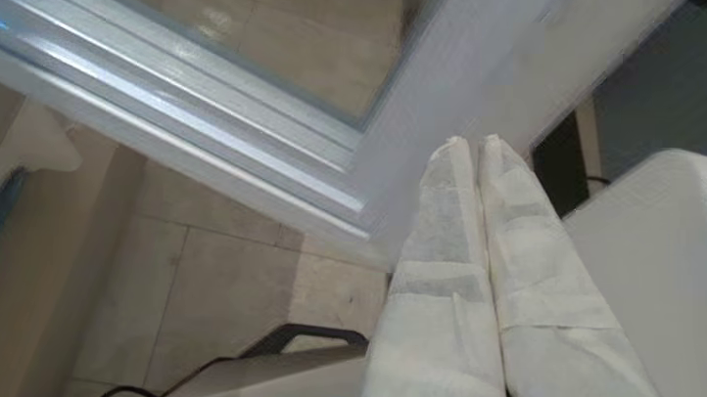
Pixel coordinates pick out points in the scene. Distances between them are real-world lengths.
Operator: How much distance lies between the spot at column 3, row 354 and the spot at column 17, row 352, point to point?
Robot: Approx. 1.3 cm
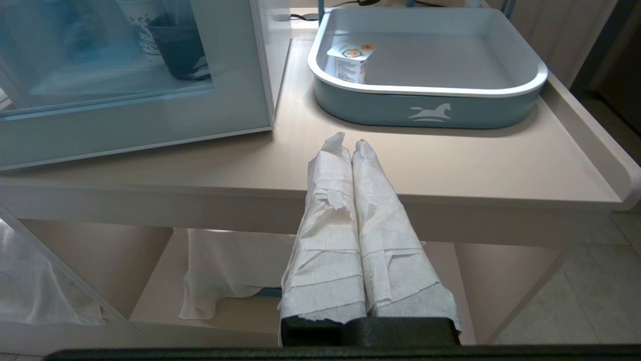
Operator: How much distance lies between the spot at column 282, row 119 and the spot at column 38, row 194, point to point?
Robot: Approx. 35.4 cm
